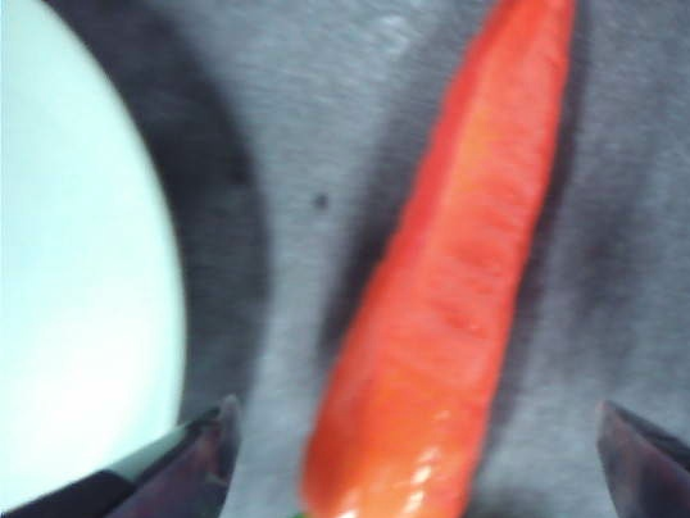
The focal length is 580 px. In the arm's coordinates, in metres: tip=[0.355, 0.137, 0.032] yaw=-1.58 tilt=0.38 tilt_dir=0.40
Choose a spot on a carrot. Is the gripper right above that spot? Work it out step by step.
Carrot: at (443, 309)
Where the gripper would land: (420, 417)
Offset right in the image ≈ 0.006 m
Offset up in the image ≈ 0.025 m
Image right, in the arm's axes = (cos(yaw), sin(yaw)) = (cos(-1.58), sin(-1.58)) = (-0.009, -1.000)
Image up, in the arm's axes = (-sin(yaw), cos(yaw)) = (1.000, -0.009)
Move = offset right × image right + offset up × image up = 0.006 × (-0.009, -1.000) + 0.025 × (1.000, -0.009) = (0.025, -0.006) m
Goal = tip + move = (0.355, 0.137) + (0.025, -0.006) = (0.380, 0.131) m
Length of the move = √(0.025² + (-0.006)²) = 0.026 m
Lined up (within 0.02 m)? 0.026 ≥ 0.02, so no
